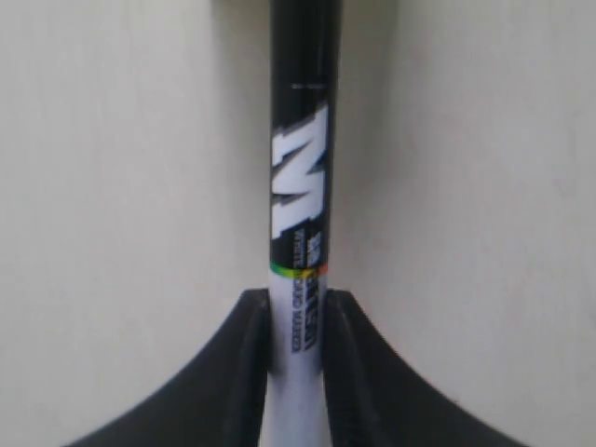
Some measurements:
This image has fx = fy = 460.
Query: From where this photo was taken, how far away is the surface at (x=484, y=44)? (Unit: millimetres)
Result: 133 mm
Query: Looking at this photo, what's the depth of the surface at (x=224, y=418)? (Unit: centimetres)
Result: 6.4 cm
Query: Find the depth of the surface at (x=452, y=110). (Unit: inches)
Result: 5.4 in
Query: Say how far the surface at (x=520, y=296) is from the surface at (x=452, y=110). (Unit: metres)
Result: 0.061 m
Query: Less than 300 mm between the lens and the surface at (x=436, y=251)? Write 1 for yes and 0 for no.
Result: 1
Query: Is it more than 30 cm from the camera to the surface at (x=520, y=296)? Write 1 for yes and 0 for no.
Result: 0
